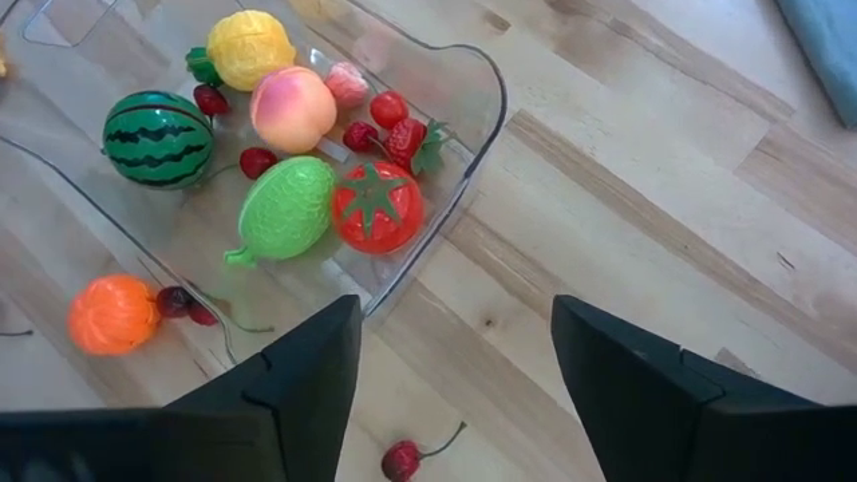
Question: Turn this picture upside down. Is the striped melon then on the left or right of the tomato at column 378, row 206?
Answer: right

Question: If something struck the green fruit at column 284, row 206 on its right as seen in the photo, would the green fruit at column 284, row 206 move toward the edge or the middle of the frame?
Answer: the edge

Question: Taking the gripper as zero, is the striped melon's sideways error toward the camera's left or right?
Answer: left

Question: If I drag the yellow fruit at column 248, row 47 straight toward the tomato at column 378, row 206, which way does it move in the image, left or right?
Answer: right

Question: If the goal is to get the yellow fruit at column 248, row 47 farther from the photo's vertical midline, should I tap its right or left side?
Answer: right

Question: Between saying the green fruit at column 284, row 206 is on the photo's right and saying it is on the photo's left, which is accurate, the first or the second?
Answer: the second

